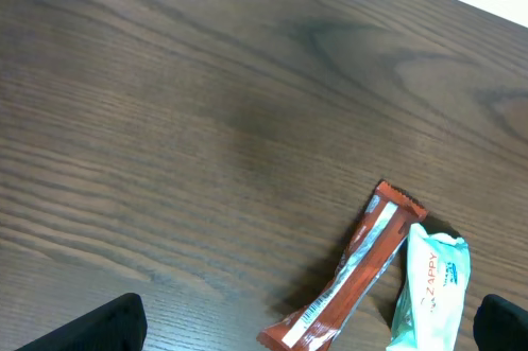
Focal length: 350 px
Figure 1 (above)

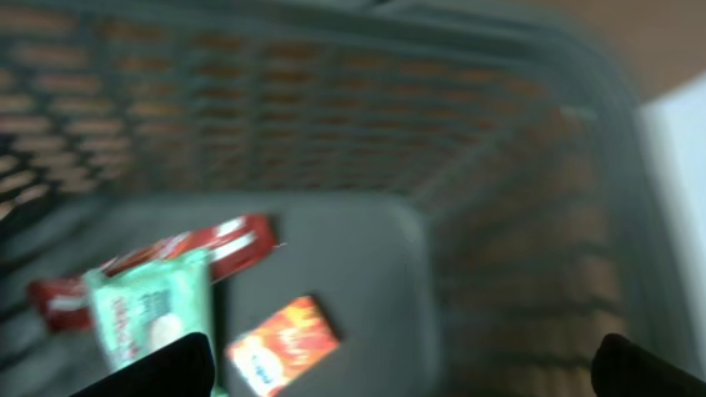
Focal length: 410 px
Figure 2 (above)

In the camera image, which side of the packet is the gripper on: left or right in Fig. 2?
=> Right
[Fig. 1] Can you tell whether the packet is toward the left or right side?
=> Right
